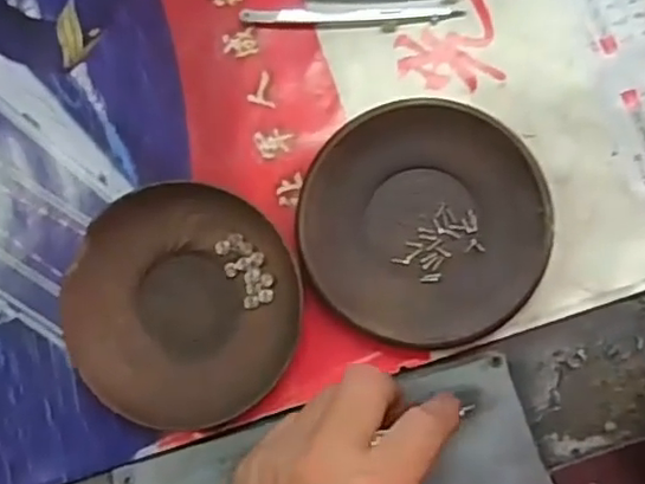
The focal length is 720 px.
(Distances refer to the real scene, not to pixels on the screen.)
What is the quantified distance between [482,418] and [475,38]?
0.183 meters

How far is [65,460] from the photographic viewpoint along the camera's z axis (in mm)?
357

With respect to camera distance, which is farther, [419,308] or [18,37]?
[18,37]

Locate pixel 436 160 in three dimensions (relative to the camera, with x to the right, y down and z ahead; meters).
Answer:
(0.054, -0.039, 0.344)

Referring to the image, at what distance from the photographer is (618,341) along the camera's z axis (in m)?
0.336

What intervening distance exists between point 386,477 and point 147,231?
169 mm

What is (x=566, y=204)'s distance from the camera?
1.124 ft

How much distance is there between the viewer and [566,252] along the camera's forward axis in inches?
13.40

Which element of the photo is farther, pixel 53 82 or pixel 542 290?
pixel 53 82

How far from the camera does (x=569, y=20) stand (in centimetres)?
35.2

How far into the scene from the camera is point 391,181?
347 mm

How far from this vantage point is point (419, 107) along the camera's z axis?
34.0 cm

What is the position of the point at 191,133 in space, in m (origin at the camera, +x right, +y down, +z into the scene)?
(-0.066, -0.055, 0.363)

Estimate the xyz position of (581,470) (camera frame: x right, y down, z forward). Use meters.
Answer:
(0.119, 0.105, 0.332)

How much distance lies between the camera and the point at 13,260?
0.371 meters

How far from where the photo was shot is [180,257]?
1.166 feet

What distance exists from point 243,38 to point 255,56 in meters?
0.011

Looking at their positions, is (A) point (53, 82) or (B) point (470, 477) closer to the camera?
(B) point (470, 477)

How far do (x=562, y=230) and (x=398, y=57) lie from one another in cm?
11.6

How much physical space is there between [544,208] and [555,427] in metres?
0.102

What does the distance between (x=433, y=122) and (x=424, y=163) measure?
20 millimetres
